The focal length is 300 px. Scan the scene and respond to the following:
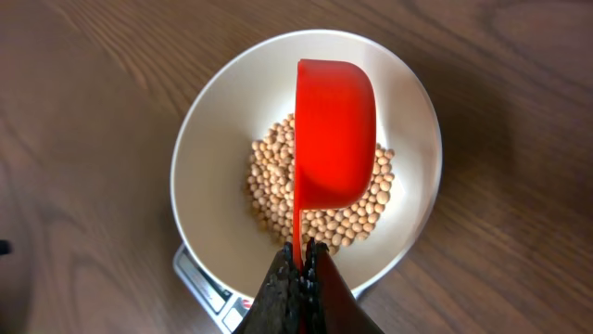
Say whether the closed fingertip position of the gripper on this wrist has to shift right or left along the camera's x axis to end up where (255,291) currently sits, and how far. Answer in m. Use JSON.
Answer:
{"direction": "left", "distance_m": 0.021}

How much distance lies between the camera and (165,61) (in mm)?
392

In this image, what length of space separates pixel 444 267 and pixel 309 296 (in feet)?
0.635

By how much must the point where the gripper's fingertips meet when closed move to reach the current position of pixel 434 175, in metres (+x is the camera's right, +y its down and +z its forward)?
(0.068, -0.030, 0.050)

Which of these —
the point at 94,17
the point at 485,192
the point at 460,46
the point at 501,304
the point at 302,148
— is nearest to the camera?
the point at 302,148

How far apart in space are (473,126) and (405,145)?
8.4 cm

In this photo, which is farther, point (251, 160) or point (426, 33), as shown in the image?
point (426, 33)

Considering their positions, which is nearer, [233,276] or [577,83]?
[233,276]

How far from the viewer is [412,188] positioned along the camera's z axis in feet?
0.600

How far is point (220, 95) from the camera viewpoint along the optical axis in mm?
219

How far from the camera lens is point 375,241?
0.194 meters

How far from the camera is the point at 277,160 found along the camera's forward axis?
0.243m

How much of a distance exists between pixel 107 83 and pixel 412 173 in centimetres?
43.4

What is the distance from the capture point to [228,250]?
0.671 ft

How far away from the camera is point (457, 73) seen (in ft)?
0.830

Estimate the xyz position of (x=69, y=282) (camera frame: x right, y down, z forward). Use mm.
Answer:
(-270, 140, 358)

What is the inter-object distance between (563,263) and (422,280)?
90 millimetres

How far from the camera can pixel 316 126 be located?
0.093m

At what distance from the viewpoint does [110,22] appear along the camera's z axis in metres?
0.462

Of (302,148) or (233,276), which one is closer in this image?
(302,148)

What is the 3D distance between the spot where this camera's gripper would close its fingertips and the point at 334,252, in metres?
0.122

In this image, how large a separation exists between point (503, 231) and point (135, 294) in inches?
13.66

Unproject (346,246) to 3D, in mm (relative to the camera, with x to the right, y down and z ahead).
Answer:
(37, 56, 209)

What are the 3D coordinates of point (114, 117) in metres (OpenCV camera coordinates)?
(-0.241, -0.065, 0.401)

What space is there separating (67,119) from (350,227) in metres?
0.452

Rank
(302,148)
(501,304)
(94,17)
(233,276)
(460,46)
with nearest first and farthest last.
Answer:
(302,148)
(233,276)
(501,304)
(460,46)
(94,17)

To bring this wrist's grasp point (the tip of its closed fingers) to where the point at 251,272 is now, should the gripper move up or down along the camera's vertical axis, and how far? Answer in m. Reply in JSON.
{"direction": "down", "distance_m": 0.033}
